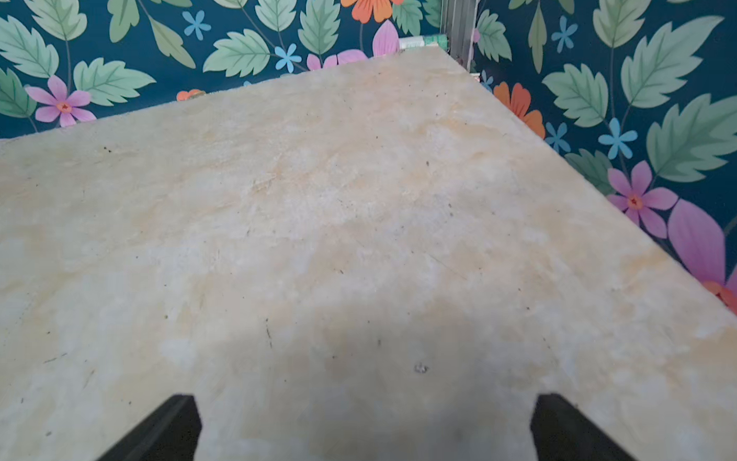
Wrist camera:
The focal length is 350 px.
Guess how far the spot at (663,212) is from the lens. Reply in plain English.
Its depth is about 292 mm.

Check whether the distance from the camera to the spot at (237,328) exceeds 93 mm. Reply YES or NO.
YES

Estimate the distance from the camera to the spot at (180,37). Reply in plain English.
The camera is 361 mm from the spot at (180,37).

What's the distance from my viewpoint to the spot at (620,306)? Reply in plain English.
Roughly 213 mm.

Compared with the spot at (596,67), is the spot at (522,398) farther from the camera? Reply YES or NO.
NO

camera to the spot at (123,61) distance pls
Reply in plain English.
I'd say 358 mm.

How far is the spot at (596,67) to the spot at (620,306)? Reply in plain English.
I get 208 mm.

